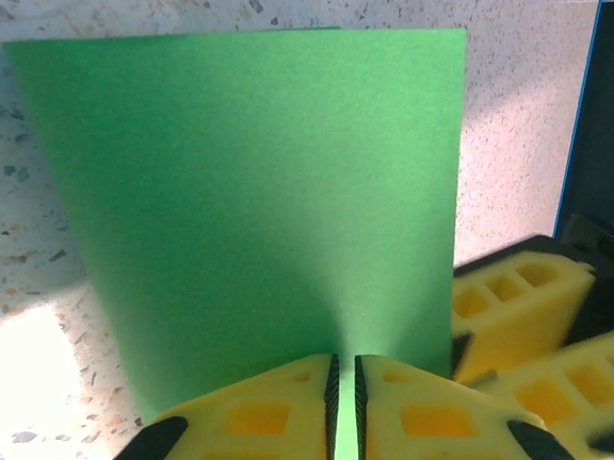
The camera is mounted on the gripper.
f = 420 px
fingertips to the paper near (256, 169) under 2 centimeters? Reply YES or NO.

NO

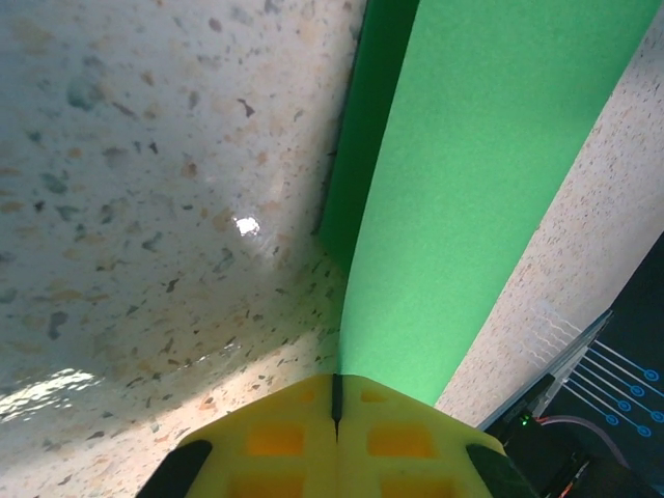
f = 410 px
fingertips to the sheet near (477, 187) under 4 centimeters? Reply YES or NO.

NO

